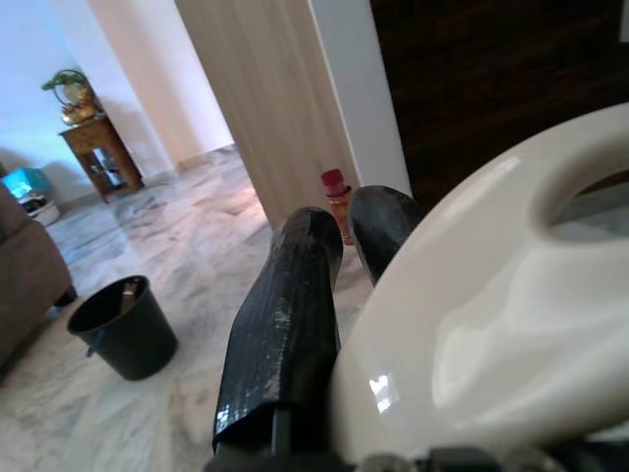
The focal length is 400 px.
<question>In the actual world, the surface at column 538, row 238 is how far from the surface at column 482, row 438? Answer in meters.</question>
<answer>0.039 meters.</answer>
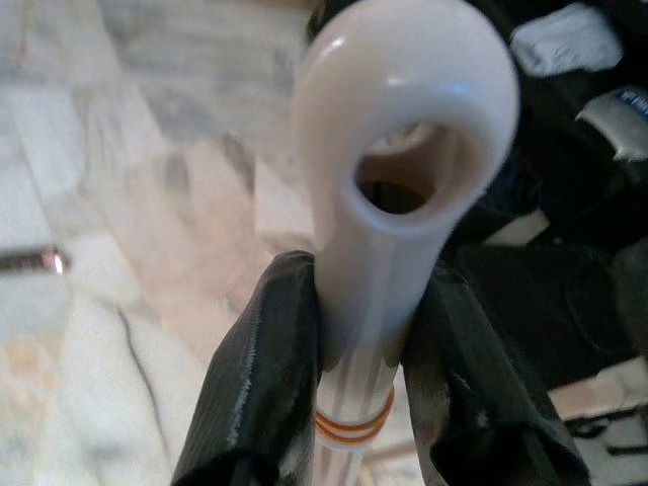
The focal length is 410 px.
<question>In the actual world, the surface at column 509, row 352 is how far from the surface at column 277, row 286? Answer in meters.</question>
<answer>0.040 meters.</answer>
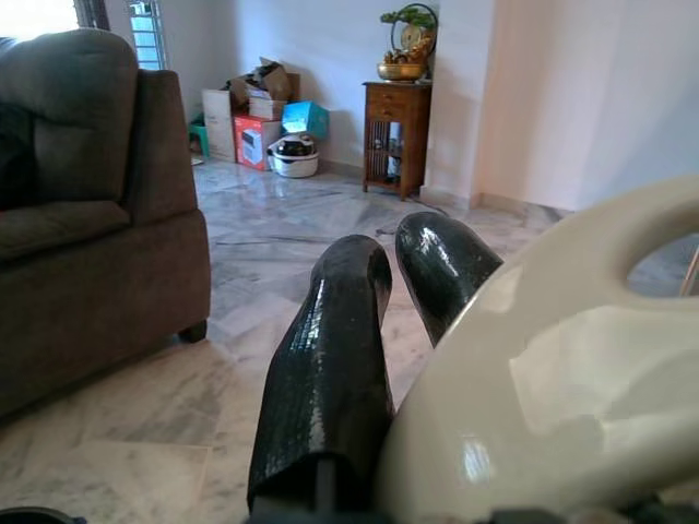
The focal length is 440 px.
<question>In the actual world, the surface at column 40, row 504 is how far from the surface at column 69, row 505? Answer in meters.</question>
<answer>0.058 meters.</answer>
